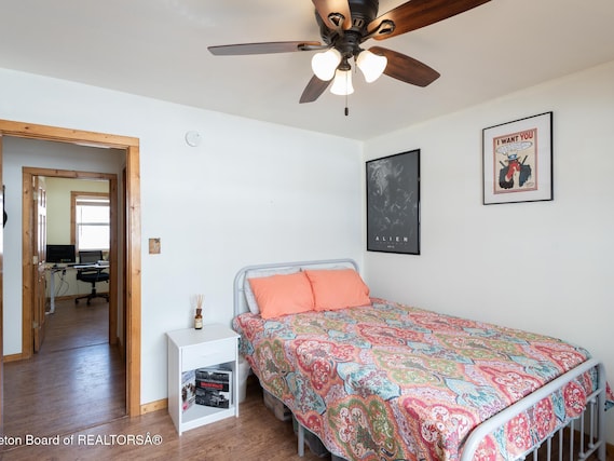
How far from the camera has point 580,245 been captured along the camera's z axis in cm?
227

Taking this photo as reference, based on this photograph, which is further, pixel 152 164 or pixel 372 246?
pixel 372 246

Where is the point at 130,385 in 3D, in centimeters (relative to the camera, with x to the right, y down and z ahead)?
(-137, 120, 243)

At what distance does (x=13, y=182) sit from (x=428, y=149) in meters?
4.42

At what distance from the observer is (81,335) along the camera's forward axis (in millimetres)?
4253

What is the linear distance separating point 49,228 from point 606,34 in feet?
26.6

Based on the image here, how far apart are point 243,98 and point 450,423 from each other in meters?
2.46

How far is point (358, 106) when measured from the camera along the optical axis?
109 inches

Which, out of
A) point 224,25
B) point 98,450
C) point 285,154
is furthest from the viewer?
point 285,154

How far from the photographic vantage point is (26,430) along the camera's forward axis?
2.20 m

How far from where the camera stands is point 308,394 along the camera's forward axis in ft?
6.34

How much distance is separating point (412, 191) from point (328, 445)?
2.42 meters

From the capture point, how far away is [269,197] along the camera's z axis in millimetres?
3175

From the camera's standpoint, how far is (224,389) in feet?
8.00

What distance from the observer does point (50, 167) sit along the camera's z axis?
355 centimetres

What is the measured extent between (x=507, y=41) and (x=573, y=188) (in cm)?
113

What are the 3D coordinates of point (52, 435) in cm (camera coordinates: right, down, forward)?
(-177, 142, 215)

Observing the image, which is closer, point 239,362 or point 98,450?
point 98,450

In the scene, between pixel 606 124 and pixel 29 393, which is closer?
pixel 606 124

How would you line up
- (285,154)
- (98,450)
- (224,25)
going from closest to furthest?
(224,25), (98,450), (285,154)

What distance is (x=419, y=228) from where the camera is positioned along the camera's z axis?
3280mm

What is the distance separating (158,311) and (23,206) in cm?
234

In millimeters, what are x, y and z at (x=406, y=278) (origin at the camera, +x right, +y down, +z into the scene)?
(1027, 494, 3405)
